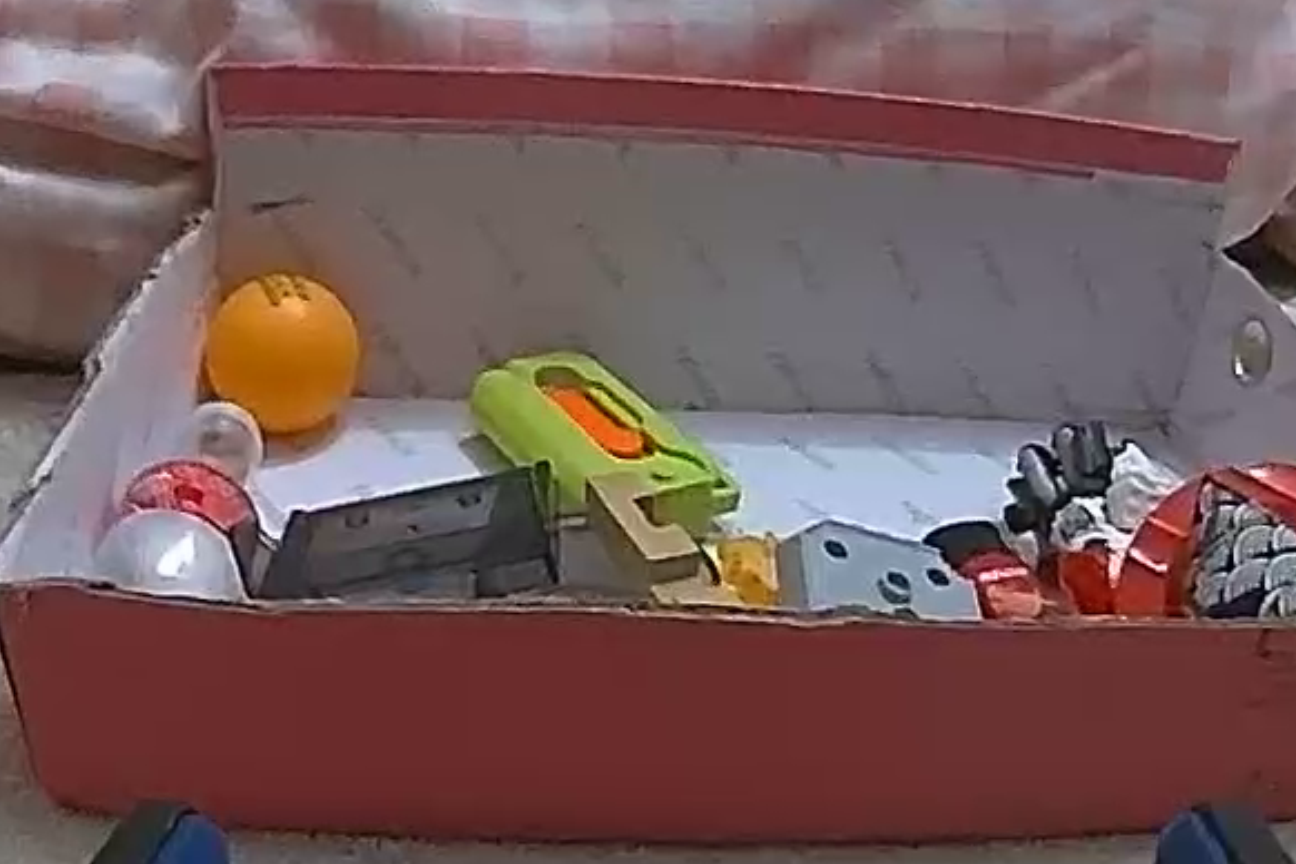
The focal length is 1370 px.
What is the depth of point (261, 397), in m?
0.32
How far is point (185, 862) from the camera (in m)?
0.10
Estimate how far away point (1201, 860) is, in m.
0.10
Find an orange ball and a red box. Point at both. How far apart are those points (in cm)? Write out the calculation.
Orange ball: at (279, 350), depth ≈ 31.9 cm
Red box: at (860, 301), depth ≈ 36.6 cm
Difference across the image ≈ 14.6 cm
Depth difference = 36.6 − 31.9 = 4.7 cm
Distance = √(difference across the image² + depth difference²) = √(14.6² + 4.7²) = 15.3 cm
